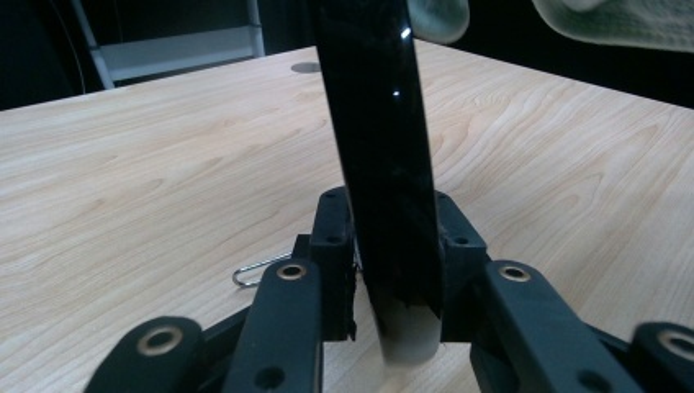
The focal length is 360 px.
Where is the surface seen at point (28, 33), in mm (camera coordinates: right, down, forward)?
(-1052, -540, 1167)

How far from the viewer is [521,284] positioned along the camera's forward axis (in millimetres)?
68

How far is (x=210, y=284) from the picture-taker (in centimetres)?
20.1

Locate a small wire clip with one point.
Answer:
(257, 271)

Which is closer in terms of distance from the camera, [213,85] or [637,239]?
[637,239]

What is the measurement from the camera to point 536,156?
0.318 meters

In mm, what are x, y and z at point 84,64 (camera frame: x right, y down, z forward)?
(-1145, -577, 1533)

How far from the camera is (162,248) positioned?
22.1cm

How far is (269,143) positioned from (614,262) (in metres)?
0.278

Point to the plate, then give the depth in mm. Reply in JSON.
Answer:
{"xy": [377, 123], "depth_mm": 62}

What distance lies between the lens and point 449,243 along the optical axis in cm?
7.8

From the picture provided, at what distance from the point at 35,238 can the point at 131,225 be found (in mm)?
57

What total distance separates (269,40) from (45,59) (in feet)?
3.172

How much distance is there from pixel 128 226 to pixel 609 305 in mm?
297

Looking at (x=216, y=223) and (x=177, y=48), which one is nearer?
(x=216, y=223)

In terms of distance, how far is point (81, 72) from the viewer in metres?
1.558

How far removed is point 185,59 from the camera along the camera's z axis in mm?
1716

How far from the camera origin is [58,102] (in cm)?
39.7

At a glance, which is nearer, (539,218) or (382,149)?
(382,149)
